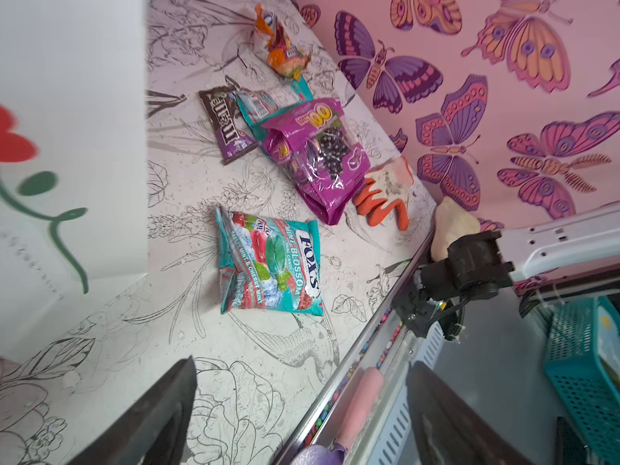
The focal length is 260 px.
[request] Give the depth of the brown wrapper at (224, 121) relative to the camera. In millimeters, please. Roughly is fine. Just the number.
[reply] 373
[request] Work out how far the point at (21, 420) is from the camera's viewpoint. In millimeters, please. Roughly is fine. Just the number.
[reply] 193
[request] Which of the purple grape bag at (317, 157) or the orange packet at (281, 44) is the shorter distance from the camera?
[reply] purple grape bag
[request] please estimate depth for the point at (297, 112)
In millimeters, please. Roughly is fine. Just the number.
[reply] 393
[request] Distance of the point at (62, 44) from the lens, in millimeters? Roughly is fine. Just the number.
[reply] 71
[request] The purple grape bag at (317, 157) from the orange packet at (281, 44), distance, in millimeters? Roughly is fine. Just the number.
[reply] 255
